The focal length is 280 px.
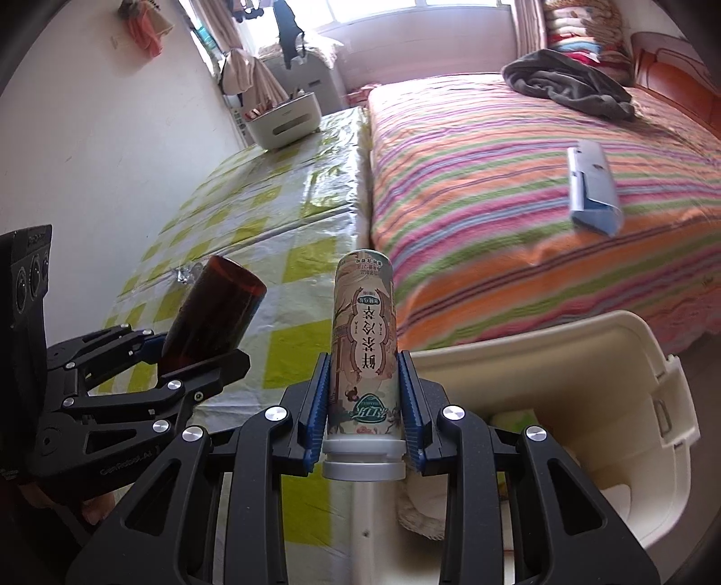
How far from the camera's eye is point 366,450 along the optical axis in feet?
0.28

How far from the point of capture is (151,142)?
70.8cm

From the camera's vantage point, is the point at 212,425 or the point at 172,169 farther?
the point at 172,169

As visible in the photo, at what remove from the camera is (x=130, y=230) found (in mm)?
644

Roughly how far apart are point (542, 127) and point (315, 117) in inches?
22.58

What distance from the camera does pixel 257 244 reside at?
0.34m

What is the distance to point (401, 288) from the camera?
9.68 inches

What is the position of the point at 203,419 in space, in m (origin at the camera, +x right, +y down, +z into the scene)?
(-0.132, 0.104, 0.186)

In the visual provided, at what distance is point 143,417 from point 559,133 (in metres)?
0.59

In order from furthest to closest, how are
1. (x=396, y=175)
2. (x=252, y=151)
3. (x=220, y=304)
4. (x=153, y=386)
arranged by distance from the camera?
(x=252, y=151)
(x=396, y=175)
(x=153, y=386)
(x=220, y=304)

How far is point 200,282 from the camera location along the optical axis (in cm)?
13.7

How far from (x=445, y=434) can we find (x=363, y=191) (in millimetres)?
362

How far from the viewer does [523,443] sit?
0.202 ft

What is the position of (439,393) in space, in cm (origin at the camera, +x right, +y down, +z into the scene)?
(2.7, 3.5, 9.1)

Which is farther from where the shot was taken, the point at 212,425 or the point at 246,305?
the point at 212,425

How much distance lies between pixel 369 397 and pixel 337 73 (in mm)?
2400

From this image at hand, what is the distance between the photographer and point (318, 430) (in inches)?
3.21
